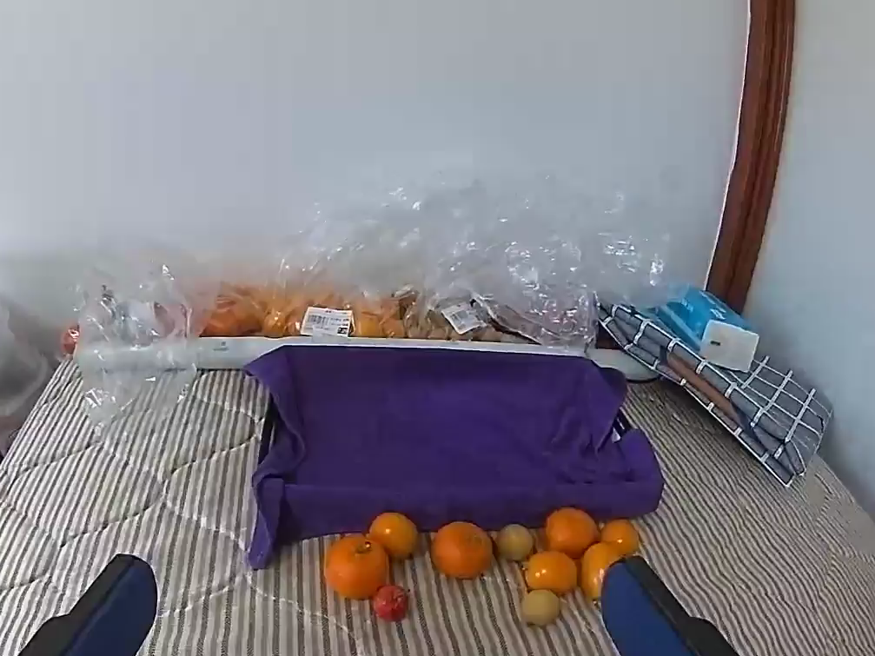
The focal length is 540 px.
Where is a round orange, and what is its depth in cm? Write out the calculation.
Pixel: (357, 562)
Edges: (323, 566), (388, 566)
Span in pixels = 388 - 323 = 65 px
Actual span: about 4.2 cm
Distance = focal length * actual span / span in pixels = 540 * 4.2 / 65 = 34.9 cm
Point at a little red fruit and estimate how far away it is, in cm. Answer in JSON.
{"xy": [391, 601], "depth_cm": 32.0}
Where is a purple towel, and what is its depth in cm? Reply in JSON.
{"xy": [440, 436], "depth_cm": 47.9}
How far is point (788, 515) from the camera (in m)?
0.409
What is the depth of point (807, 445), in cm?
45.9
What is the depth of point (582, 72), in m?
0.565
